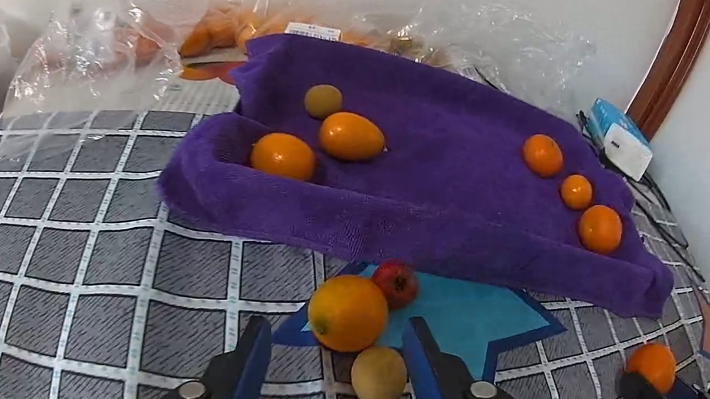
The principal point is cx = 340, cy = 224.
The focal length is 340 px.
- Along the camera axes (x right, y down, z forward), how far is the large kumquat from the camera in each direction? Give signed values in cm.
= 0.4, 2.9, 13.1
